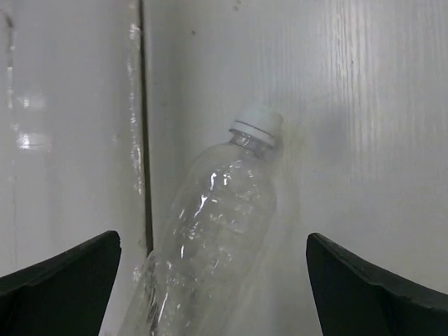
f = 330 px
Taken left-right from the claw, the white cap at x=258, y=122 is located 2.7 centimetres to the right.
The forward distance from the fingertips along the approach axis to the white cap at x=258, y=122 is 8.8 centimetres.
